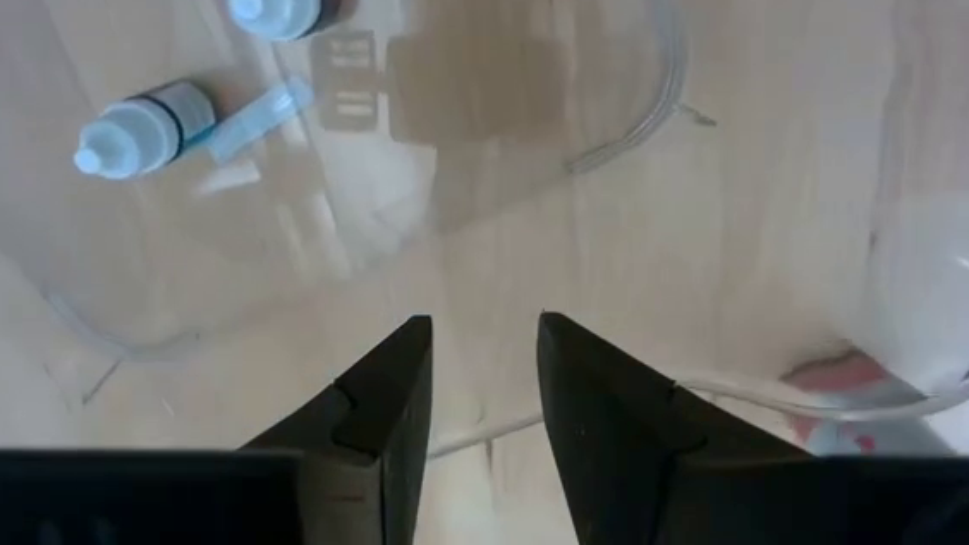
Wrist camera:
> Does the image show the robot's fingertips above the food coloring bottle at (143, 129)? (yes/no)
No
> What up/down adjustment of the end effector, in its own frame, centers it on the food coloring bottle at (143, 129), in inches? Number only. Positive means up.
+1.3
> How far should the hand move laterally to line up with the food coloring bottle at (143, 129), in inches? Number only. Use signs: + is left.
+3.5
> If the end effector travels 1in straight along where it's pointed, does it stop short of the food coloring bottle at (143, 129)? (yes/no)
Yes
